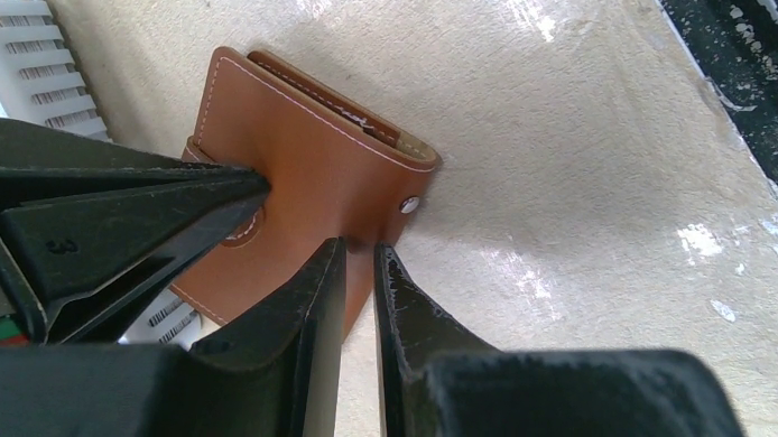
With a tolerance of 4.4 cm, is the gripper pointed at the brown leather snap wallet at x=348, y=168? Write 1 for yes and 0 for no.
1
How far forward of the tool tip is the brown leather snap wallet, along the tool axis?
1.7 cm
